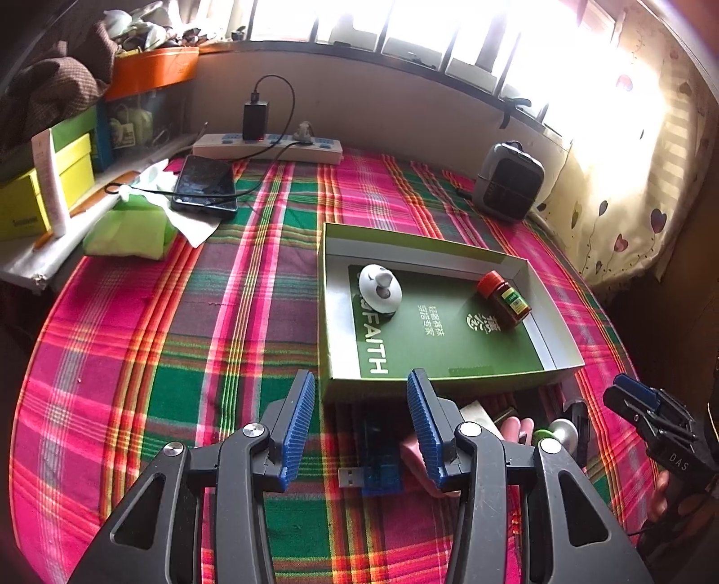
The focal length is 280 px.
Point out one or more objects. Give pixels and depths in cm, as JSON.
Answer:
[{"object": "red-capped jar", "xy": [503, 299], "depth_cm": 23.9}, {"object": "grey heater", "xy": [510, 180], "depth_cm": 38.5}, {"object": "shallow green box lid", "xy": [335, 387], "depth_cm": 14.3}, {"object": "power strip", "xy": [270, 146], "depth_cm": 36.9}, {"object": "white round gadget", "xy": [380, 288], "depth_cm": 21.3}, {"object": "phone", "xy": [205, 184], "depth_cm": 26.3}]

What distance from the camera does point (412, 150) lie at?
0.534m

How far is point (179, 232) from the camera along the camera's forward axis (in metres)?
0.232

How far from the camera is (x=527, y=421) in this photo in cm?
15.9

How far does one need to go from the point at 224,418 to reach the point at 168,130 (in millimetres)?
586

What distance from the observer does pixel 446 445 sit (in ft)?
0.233

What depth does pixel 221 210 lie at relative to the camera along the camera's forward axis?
0.248m

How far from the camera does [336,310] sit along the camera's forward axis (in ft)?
0.701

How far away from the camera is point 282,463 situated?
0.069 m

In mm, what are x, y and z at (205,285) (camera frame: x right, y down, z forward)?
(-125, -17, 201)

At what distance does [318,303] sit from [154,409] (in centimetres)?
14.3

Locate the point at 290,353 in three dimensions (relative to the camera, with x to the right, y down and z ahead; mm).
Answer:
(-46, 32, 182)

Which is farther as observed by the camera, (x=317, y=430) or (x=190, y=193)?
(x=190, y=193)

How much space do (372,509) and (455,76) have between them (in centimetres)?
70.3

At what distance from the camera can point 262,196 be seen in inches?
11.94

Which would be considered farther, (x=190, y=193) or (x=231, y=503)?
(x=190, y=193)

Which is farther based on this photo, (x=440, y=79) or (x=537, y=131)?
(x=537, y=131)

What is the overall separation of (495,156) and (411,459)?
45.5 cm
